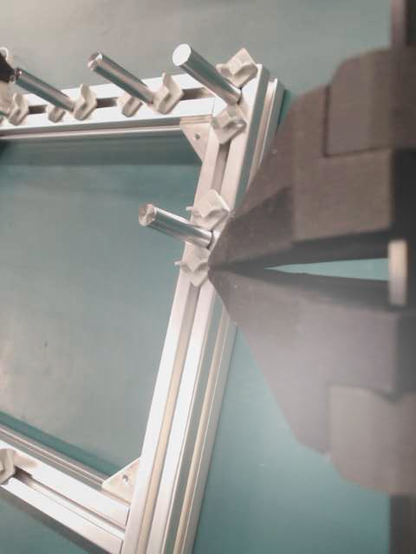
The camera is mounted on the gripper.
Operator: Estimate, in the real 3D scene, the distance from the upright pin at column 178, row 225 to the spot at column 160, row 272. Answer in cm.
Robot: Approx. 8.1 cm
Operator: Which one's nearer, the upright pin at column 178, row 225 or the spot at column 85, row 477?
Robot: The upright pin at column 178, row 225
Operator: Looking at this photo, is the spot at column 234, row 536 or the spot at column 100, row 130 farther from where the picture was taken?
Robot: The spot at column 100, row 130
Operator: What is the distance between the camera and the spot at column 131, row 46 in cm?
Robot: Approx. 44.3 cm
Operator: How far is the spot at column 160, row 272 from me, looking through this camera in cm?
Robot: Approx. 38.0 cm
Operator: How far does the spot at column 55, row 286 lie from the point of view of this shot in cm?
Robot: Approx. 44.2 cm
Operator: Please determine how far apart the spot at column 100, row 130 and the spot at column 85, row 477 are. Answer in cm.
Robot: Approx. 25.1 cm
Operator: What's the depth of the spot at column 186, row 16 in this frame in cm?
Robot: Approx. 41.2 cm
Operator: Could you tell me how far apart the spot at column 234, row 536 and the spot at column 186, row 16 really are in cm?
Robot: Approx. 36.0 cm
